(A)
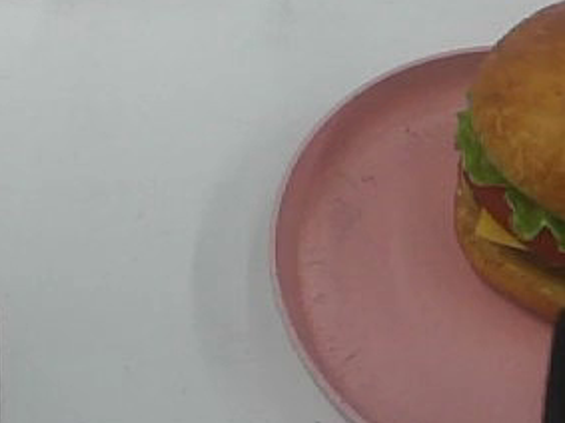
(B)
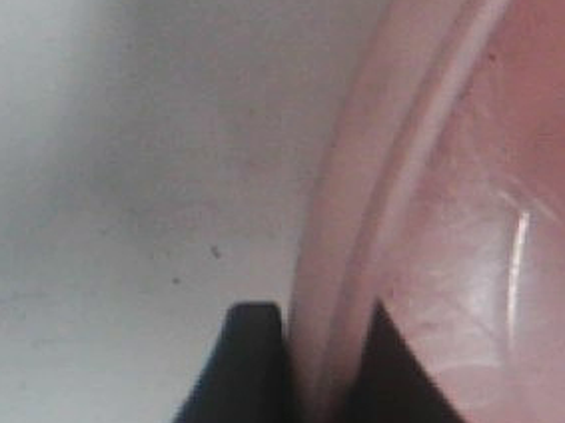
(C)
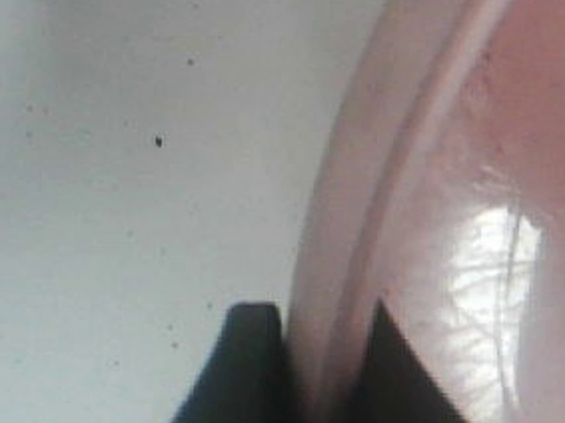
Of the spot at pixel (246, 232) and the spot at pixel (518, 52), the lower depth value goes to the spot at pixel (518, 52).
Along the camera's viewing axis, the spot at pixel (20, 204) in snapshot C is 7.0 inches out.
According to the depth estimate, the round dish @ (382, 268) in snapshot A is 16.0 inches from the camera.
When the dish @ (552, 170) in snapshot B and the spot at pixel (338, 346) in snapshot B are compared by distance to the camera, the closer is the spot at pixel (338, 346) in snapshot B.
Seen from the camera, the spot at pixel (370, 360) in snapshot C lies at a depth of 4.0 inches.
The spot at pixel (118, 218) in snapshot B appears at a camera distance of 5.6 inches.
